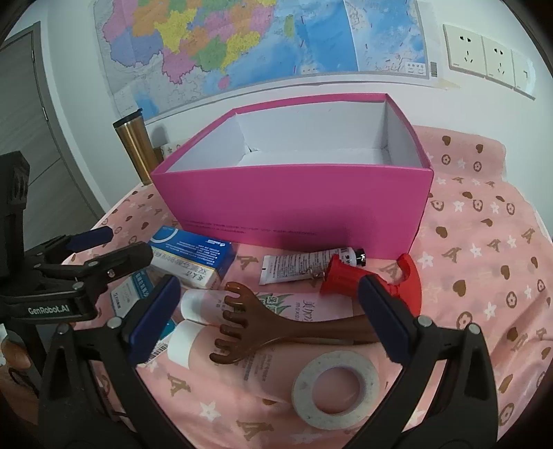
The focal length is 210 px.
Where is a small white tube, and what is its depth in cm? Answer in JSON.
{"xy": [306, 265], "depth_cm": 18.7}
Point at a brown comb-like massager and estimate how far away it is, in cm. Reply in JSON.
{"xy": [262, 328], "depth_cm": 13.2}
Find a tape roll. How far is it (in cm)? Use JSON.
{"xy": [362, 367], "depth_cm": 10.3}
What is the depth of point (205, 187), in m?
0.199
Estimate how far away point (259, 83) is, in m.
0.361
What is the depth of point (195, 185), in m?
0.204
